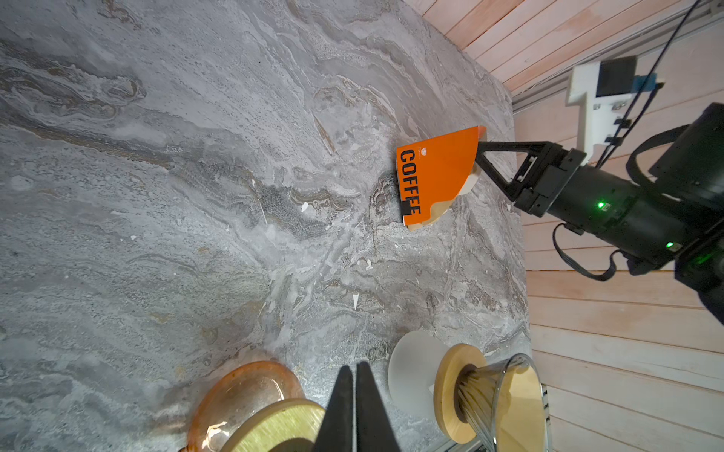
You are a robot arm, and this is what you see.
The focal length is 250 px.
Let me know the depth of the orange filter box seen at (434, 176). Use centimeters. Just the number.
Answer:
36.1
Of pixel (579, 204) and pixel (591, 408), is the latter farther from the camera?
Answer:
yep
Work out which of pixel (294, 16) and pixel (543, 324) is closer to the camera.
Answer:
pixel (294, 16)
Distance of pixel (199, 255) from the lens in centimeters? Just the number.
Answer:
23.9
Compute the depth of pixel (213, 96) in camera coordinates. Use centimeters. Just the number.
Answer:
25.8
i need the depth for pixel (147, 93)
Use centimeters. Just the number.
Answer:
22.6
